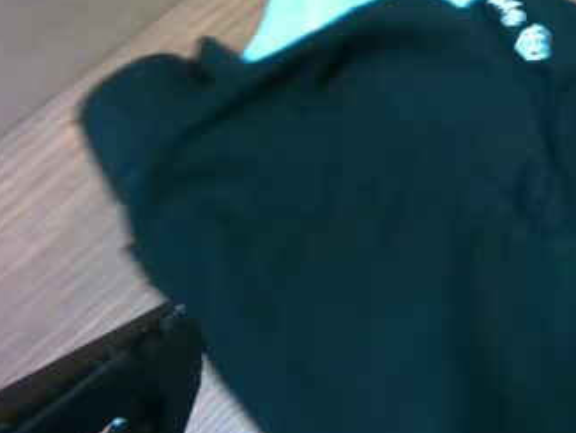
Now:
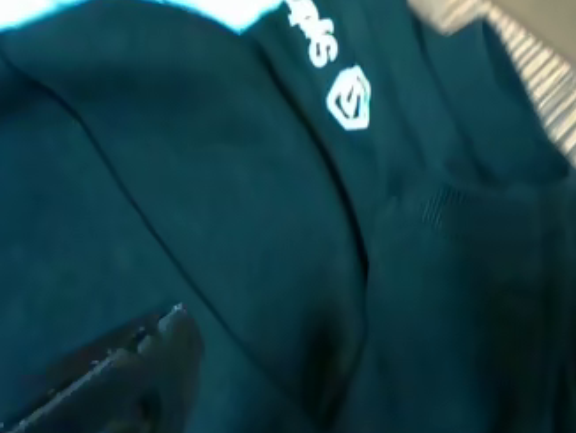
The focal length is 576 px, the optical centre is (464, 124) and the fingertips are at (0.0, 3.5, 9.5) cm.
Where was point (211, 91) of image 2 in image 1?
[459, 41]
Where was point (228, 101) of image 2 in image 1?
[468, 47]
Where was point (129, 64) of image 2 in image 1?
[419, 24]
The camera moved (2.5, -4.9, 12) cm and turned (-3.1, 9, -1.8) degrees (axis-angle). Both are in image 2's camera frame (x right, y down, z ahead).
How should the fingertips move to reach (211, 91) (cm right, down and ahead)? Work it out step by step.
Match in image 1: (459, 41)
Lens distortion: small
Corrected for the turn = (459, 41) rotated by (3.1, -9, 1.8) degrees = (370, 6)
Shift in x = 370 - 211 = 159 px
Pixels from centre = 370 - 464 = -94 px
Depth = (focal length * move right - pixels from centre * move ahead) / shift = (576 * 2.5 - (-94) * 12) / 159 = (1440 - (-1128)) / 159 = 2568 / 159 = 16.2 cm
Right of the camera = (x - centre x) * depth / focal length = (211 - 464) * 16.2 / 576 = -7.1 cm
Down from the camera = (y - centre y) * depth / focal length = (91 - 124) * 16.2 / 576 = -0.9 cm
From the fingertips = (right, down, depth) - fingertips = (-7.1, -0.9, 16.2) - (0.0, 3.5, 9.5) = (-7.1, -4.4, 6.7) cm
Between the fingers? no
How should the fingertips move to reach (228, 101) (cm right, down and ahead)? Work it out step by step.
Match in image 1: (468, 47)
Lens distortion: small
Corrected for the turn = (468, 47) rotated by (3.1, -9, 1.8) degrees = (379, 13)
Shift in x = 379 - 228 = 151 px
Pixels from centre = 379 - 464 = -85 px
Depth = (focal length * move right - pixels from centre * move ahead) / shift = (576 * 2.5 - (-85) * 12) / 151 = (1440 - (-1020)) / 151 = 2460 / 151 = 16.3 cm
Right of the camera = (x - centre x) * depth / focal length = (228 - 464) * 16.3 / 576 = -6.7 cm
Down from the camera = (y - centre y) * depth / focal length = (101 - 124) * 16.3 / 576 = -0.7 cm
From the fingertips = (right, down, depth) - fingertips = (-6.7, -0.7, 16.3) - (0.0, 3.5, 9.5) = (-6.7, -4.2, 6.8) cm
Between the fingers? no
